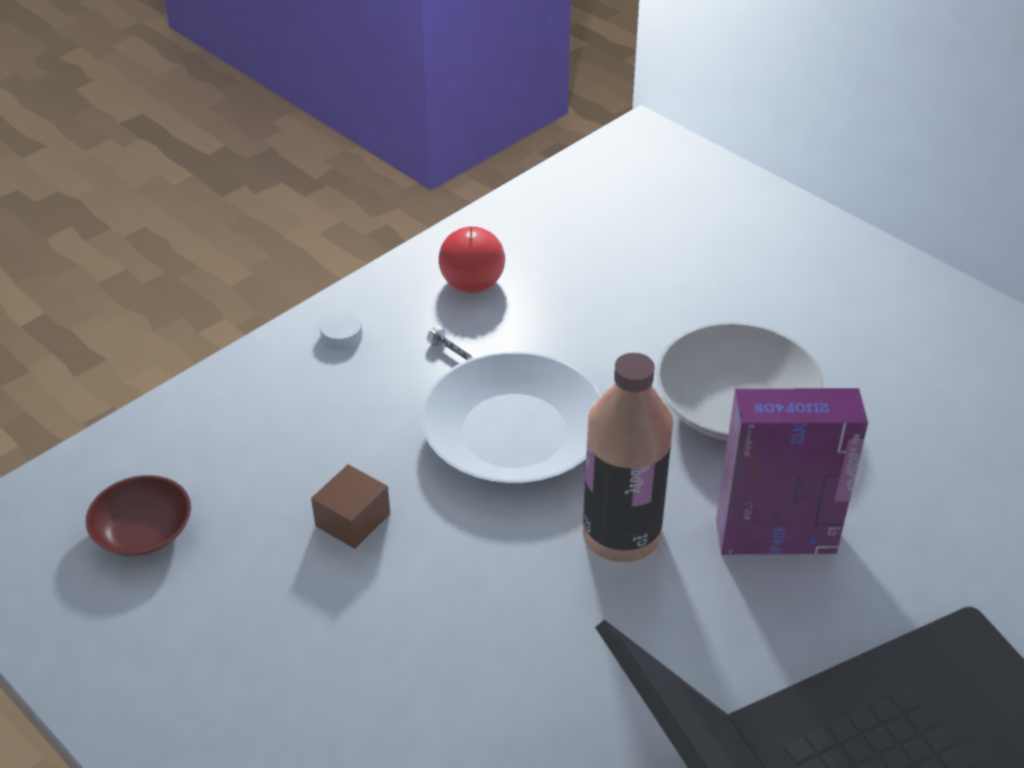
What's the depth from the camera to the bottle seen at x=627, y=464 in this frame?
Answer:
109.2 centimetres
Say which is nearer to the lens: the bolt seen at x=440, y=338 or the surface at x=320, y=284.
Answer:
the bolt seen at x=440, y=338
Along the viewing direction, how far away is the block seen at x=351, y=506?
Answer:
117.0 centimetres
